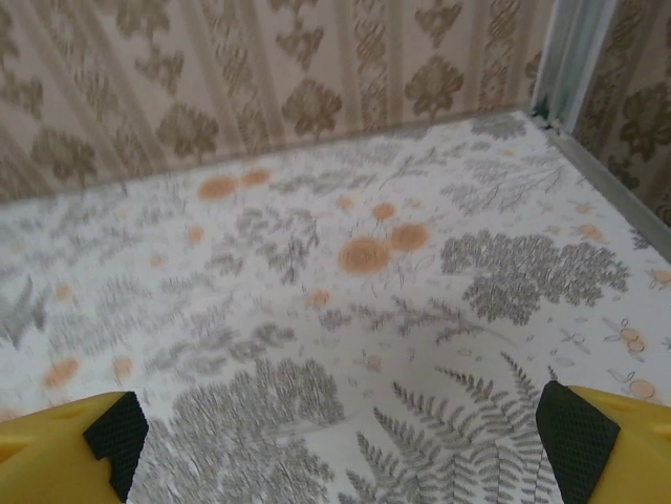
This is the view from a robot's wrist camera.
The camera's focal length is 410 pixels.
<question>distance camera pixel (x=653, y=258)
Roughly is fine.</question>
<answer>roughly 30 centimetres</answer>
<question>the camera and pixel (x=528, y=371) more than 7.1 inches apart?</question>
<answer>yes</answer>
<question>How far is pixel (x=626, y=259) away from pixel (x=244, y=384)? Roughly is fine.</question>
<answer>roughly 29 centimetres</answer>
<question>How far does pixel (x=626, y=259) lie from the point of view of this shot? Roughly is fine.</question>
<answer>roughly 30 centimetres</answer>
